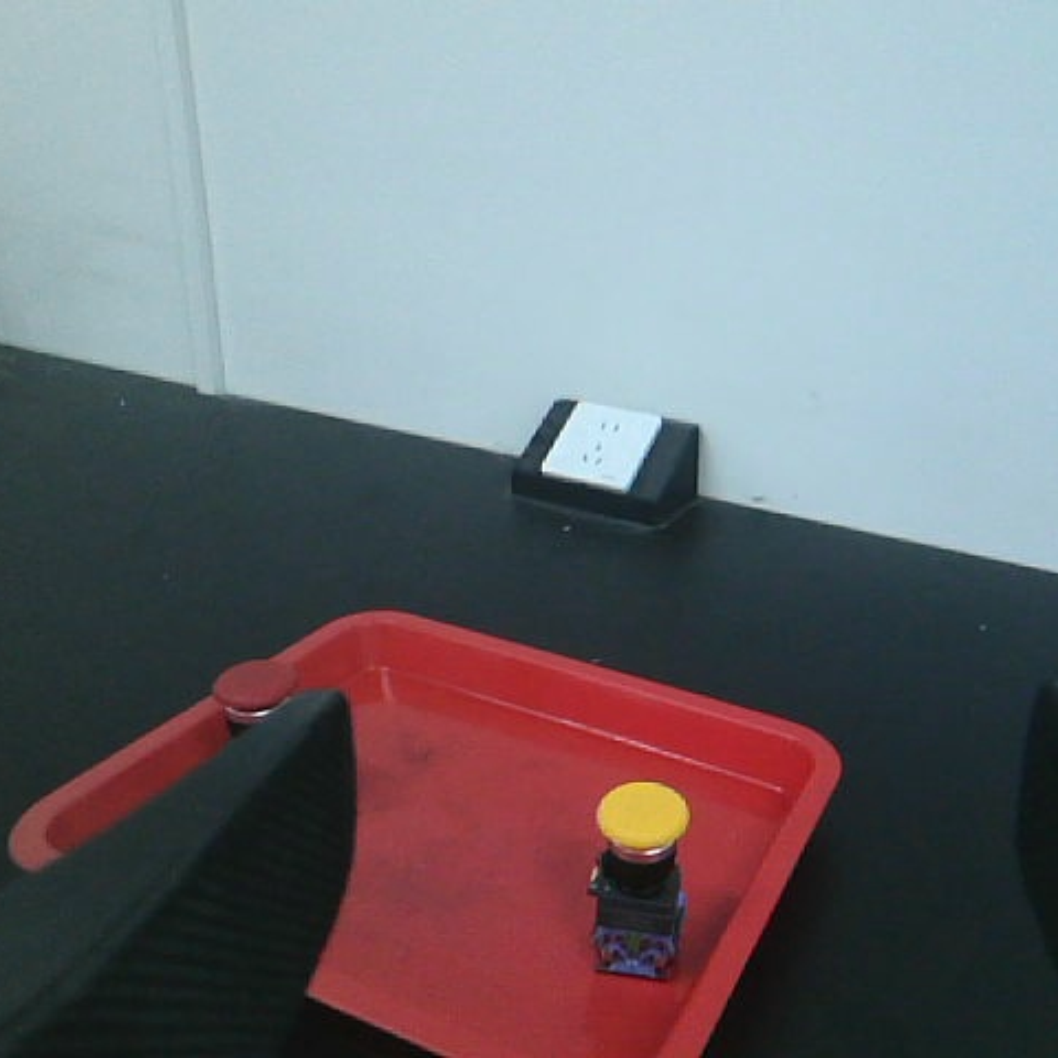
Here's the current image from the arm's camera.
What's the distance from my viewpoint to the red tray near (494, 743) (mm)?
624 millimetres.
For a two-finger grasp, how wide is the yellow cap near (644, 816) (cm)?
4 centimetres.
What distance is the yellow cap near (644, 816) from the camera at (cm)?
45 centimetres.
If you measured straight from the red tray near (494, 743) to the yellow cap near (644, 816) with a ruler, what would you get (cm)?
19 centimetres.
